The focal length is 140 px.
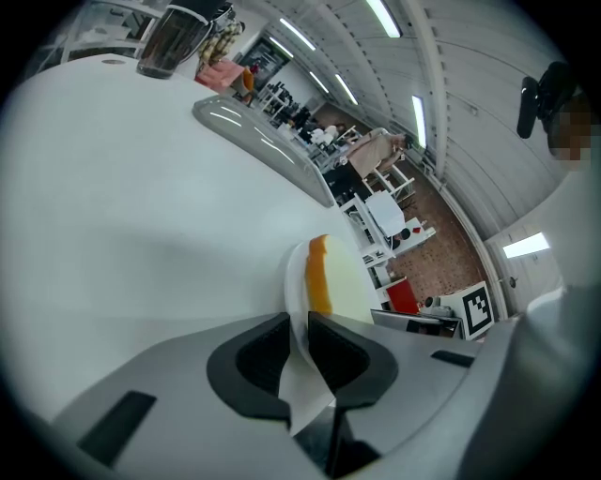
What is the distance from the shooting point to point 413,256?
2.663 metres

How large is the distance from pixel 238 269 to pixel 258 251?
0.029 metres

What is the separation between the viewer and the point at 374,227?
44.95 inches

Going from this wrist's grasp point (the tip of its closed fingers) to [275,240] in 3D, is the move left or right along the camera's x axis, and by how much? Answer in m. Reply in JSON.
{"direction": "left", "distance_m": 0.041}

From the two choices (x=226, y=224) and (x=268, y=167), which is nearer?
(x=226, y=224)

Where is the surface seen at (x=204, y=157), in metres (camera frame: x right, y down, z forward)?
(-0.117, -0.095, 0.129)

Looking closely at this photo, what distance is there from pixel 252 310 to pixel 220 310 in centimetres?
2.4

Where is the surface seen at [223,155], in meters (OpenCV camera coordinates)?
(-0.109, -0.113, 0.156)

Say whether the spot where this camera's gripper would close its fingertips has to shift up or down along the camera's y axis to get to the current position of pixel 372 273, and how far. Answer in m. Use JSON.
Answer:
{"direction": "down", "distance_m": 0.695}

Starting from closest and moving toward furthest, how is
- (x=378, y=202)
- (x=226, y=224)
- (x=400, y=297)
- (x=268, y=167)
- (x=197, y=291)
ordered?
(x=197, y=291) < (x=226, y=224) < (x=268, y=167) < (x=378, y=202) < (x=400, y=297)

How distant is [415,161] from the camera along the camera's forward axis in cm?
268.2

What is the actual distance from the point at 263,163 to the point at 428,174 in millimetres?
3887

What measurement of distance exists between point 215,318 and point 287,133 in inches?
138.76

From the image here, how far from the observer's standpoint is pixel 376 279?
2.948 metres

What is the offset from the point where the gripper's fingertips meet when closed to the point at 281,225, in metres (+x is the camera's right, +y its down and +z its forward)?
(-0.039, -0.072, 0.067)

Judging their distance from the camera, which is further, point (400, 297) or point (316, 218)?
point (400, 297)

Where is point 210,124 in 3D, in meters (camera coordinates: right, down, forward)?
(-0.142, -0.175, 0.152)

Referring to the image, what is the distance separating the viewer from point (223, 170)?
0.476 ft

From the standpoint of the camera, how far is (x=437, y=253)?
7.729 feet

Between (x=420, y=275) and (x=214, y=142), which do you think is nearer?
(x=214, y=142)

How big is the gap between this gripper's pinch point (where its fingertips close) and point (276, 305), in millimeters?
34

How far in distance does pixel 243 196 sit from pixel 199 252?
8.6 cm

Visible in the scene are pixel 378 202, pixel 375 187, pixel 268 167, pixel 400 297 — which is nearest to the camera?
pixel 268 167

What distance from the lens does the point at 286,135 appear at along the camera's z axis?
8.837 feet

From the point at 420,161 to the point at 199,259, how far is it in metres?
4.123

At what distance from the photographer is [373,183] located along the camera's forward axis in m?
3.346

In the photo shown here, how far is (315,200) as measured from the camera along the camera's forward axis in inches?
12.28
